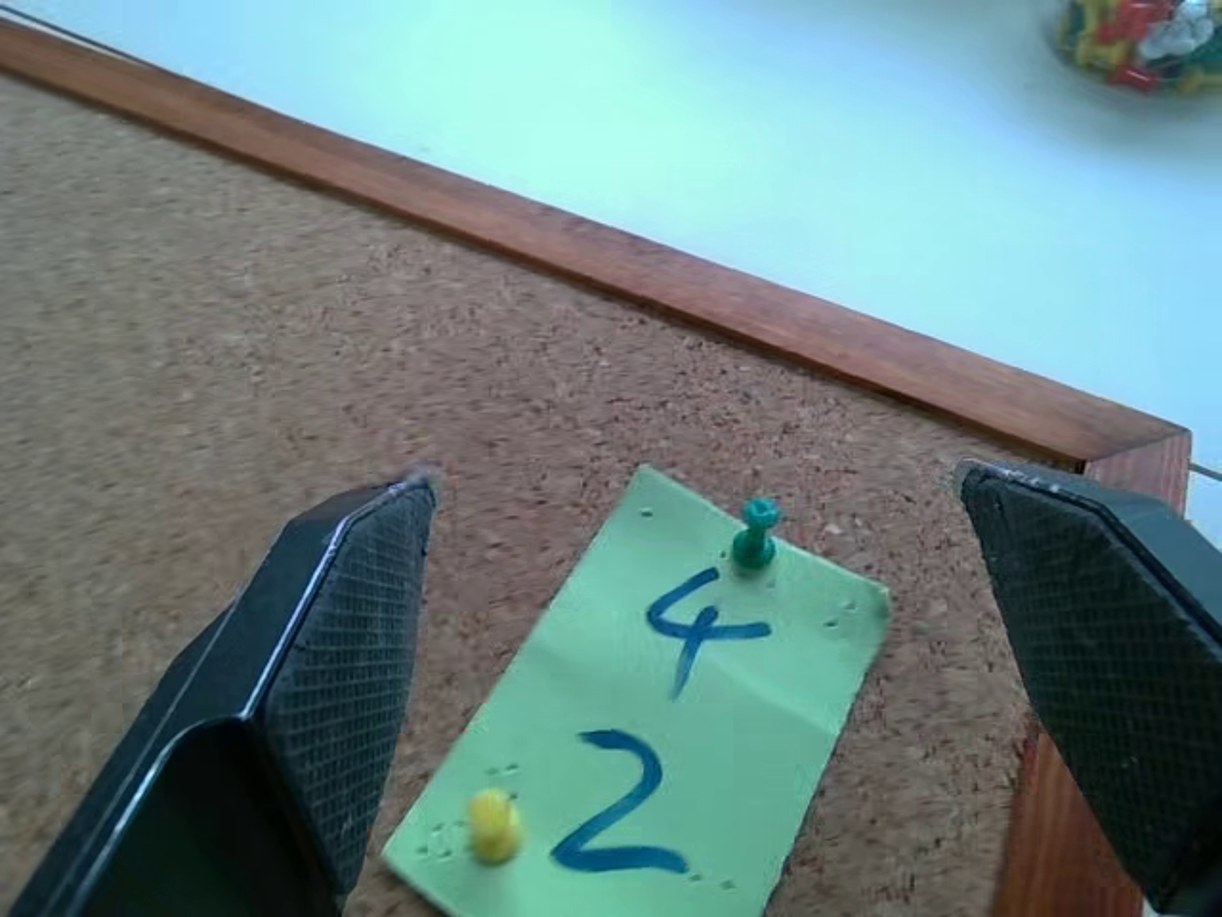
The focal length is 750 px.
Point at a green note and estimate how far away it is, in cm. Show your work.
Location: (711, 749)
Edge pixels: (508, 670), (801, 819)
Span in pixels = sqrt((801 - 508)**2 + (819 - 670)**2) = 329 px
True span ~ 5.0 cm
Depth = focal length * true span / span in pixels = 750 * 5.0 / 329 = 11.4 cm
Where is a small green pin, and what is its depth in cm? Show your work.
Location: (753, 553)
Edge pixels: (750, 569), (761, 499)
Span in pixels = sqrt((761 - 750)**2 + (569 - 499)**2) = 71 px
True span ~ 1.3 cm
Depth = focal length * true span / span in pixels = 750 * 1.3 / 71 = 13.7 cm
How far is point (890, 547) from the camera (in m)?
0.138
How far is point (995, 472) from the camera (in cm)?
9.1
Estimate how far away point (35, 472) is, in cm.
14.3
